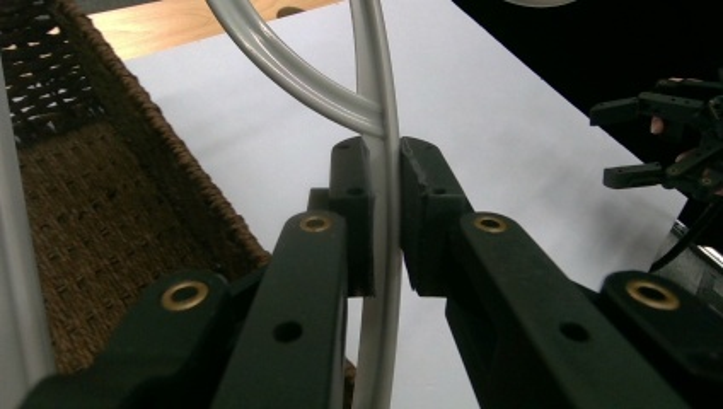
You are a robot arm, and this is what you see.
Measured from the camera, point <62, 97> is 29 centimetres away.
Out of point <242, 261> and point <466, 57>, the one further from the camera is point <466, 57>.
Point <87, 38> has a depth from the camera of 22 centimetres.
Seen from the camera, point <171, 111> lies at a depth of 33 centimetres.
